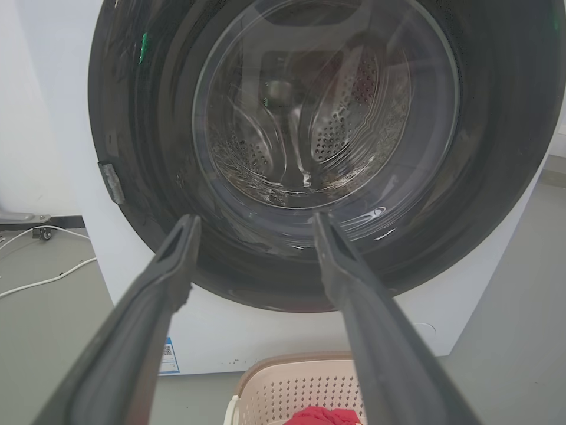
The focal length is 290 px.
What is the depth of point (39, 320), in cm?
70.4
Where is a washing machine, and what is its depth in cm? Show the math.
Location: (253, 113)
Endpoints: (73, 187), (533, 187)
Size in pixels = 533 - 73 = 460 px
Real size: about 55.4 cm
Depth = focal length * real size / size in pixels = 290 * 55.4 / 460 = 34.9 cm
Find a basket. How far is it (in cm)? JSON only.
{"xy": [292, 382], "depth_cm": 46.6}
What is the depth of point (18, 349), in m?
0.632
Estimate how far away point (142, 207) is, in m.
0.331
